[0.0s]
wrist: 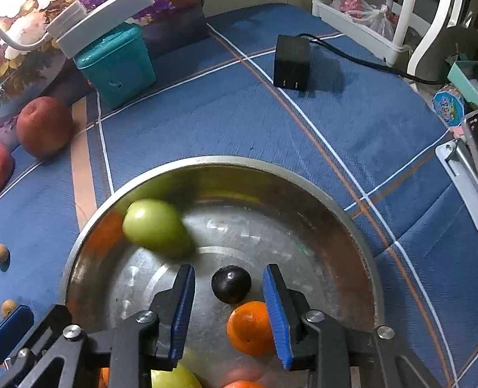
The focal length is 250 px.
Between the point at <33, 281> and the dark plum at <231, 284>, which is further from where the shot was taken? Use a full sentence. Comparing how far the dark plum at <231, 284> and the point at <33, 281> are from the camera, the farther is the point at <33, 281>.
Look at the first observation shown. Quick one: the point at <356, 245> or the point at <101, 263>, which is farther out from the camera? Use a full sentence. Out of the point at <101, 263> and the point at <356, 245>, the one further from the camera is the point at <101, 263>.
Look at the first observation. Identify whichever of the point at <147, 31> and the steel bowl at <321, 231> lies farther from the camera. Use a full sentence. Of the point at <147, 31> and the steel bowl at <321, 231>, the camera is farther from the point at <147, 31>.
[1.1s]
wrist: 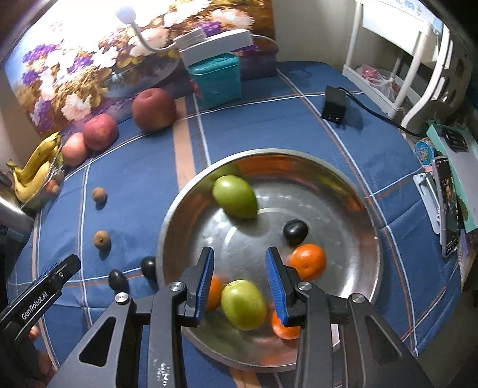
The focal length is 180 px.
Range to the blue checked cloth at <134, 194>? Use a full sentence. The depth at the blue checked cloth at <134, 194> is 23 cm.
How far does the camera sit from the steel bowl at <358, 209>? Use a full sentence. In camera coordinates, the steel bowl at <358, 209> has a depth of 17 cm.
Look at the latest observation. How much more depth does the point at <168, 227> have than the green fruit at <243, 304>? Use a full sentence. The point at <168, 227> is more remote from the camera than the green fruit at <243, 304> by 4 cm.
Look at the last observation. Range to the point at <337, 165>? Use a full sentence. The point at <337, 165> lies at roughly 23 cm from the camera.
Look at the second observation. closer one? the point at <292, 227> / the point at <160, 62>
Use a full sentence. Of the point at <292, 227> and the point at <160, 62>, the one in front from the camera's view is the point at <292, 227>.
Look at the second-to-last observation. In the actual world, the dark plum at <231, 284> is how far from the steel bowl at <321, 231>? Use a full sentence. Measured in 3D, the distance from the dark plum at <231, 284> to the steel bowl at <321, 231> is 7 cm.
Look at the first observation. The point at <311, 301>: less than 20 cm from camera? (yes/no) yes
